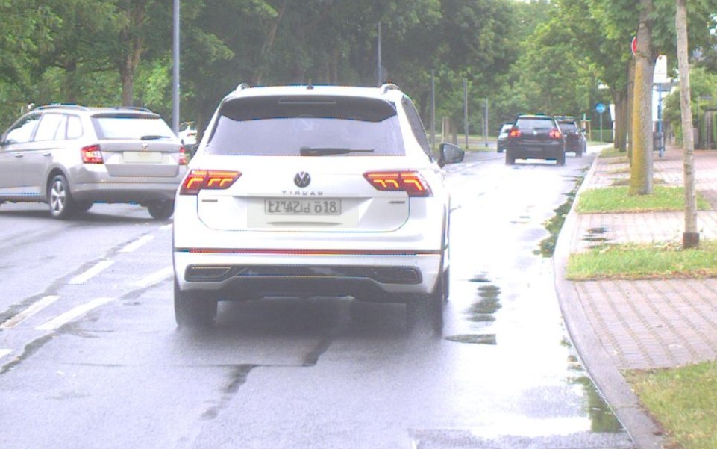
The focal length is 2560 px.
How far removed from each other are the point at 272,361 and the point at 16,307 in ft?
10.5

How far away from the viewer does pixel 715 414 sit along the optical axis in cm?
1204

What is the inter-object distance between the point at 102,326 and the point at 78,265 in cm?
647

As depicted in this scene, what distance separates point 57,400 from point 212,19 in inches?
2141

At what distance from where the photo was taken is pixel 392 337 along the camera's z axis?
16.3 m

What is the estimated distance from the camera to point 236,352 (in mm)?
15854

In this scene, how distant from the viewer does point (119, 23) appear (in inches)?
2553

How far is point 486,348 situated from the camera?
52.5ft

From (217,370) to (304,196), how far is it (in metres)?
1.21

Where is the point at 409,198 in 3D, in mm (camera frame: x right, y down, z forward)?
(317, -165, 16075)

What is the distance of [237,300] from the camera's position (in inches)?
650

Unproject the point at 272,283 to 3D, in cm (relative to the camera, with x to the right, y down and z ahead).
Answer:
(-54, 37, 1609)

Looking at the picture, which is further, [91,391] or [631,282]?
[631,282]

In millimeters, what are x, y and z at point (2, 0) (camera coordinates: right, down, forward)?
(-7242, -4519, 51660)

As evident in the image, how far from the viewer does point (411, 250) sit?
16.0 metres

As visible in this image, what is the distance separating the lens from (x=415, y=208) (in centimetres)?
1604

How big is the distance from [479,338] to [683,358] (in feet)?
5.47

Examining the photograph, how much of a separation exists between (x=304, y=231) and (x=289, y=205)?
205 millimetres

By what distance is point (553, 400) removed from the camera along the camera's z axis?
43.1 feet
